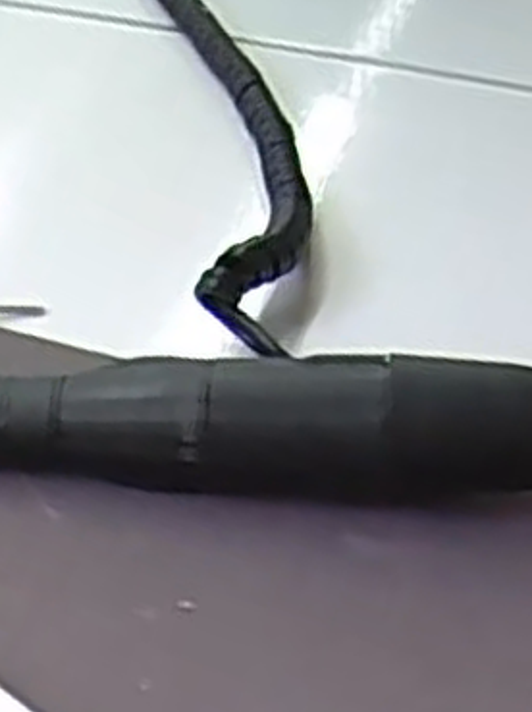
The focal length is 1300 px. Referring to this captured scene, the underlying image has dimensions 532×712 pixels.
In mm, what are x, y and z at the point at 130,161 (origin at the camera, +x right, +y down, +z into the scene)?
(-54, -77, 510)

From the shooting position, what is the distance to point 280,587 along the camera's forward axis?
0.265 meters

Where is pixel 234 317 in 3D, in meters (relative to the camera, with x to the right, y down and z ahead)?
(-0.008, -0.009, 0.315)

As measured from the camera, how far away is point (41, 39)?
47.4 centimetres

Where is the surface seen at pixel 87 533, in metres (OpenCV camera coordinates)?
(-0.038, 0.038, 0.273)

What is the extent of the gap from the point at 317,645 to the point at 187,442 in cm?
4.8

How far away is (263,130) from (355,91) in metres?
0.064

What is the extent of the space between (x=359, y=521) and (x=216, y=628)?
0.040m

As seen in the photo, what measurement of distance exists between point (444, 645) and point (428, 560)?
2.0 centimetres

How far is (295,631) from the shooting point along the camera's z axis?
256mm

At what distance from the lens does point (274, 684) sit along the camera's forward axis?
0.809 feet

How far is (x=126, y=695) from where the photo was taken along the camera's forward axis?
242 mm

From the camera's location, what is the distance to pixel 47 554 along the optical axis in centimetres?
26.9

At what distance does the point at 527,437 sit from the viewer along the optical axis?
269 millimetres

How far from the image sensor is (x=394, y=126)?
0.444m

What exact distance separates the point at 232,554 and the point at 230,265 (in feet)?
0.250

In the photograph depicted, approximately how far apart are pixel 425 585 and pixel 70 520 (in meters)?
0.075

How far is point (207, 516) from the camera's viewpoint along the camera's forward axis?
0.279 meters
